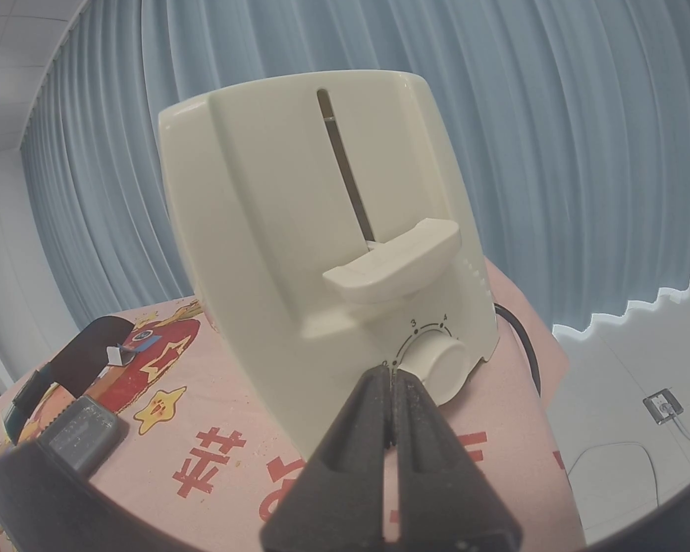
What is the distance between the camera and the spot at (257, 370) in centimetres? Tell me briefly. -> It's roughly 8.2 cm from the lens.
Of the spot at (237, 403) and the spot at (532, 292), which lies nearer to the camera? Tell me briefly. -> The spot at (237, 403) sits closer.
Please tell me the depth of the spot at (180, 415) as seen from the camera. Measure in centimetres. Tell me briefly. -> It's 19.2 cm away.
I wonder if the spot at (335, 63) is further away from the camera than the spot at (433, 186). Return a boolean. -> True
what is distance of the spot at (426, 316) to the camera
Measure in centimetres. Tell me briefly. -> Around 10.1 cm.
